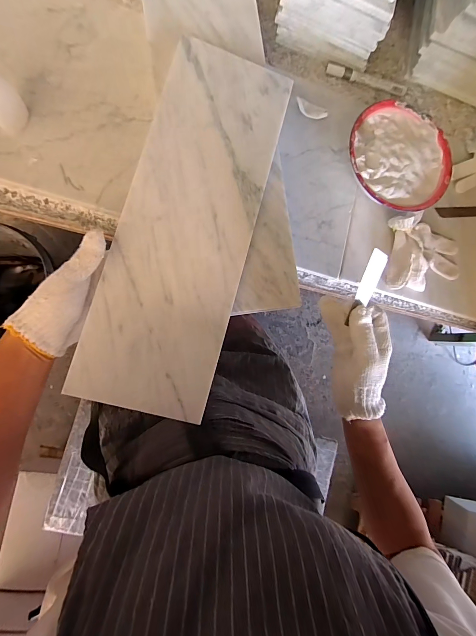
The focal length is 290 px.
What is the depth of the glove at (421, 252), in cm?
46.8
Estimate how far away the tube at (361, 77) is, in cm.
50.1
